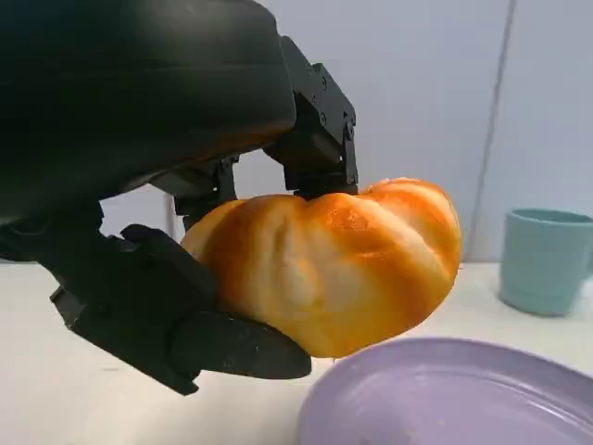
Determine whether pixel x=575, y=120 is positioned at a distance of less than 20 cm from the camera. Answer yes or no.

no

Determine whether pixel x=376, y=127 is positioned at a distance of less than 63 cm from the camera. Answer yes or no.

yes

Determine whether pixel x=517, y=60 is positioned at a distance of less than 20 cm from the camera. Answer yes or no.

no

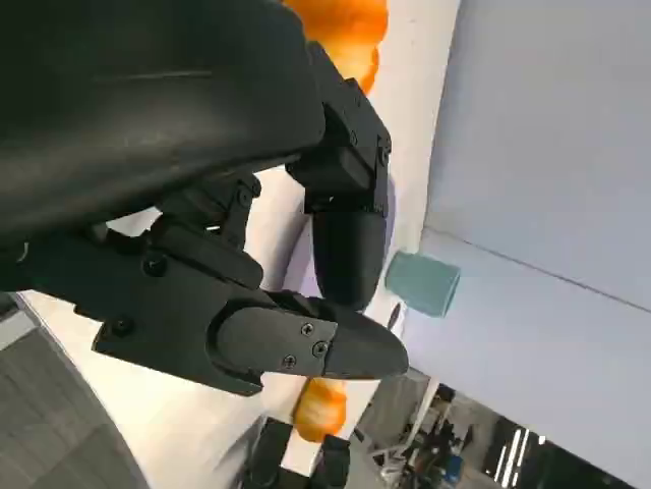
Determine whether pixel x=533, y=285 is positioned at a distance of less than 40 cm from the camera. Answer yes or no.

no

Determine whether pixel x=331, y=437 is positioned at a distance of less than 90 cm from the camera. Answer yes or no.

yes

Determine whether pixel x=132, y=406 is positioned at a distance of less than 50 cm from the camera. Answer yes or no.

yes

